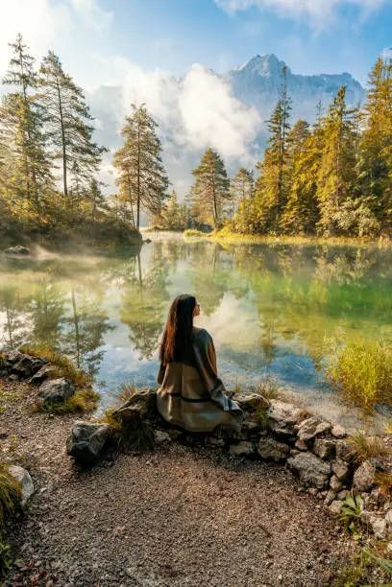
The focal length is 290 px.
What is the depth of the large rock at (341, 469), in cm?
313.6
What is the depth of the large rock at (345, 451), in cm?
329.5
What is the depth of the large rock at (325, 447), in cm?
339.3
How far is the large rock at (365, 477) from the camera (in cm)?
293.6
